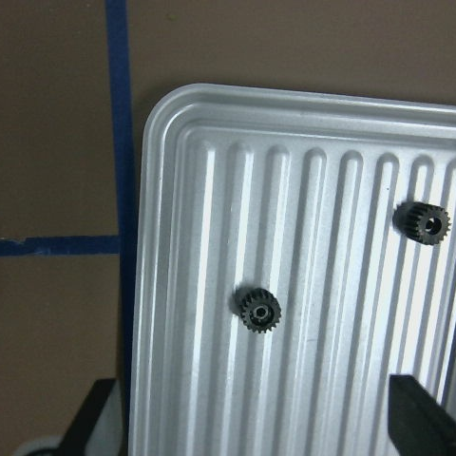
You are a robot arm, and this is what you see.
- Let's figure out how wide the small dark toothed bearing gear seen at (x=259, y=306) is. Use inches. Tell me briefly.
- About 0.9 inches, judging by the image.
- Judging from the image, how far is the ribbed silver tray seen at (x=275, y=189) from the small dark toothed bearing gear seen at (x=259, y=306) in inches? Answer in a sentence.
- That's roughly 2.4 inches.
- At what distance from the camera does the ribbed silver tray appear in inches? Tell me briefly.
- Somewhere near 9.1 inches.
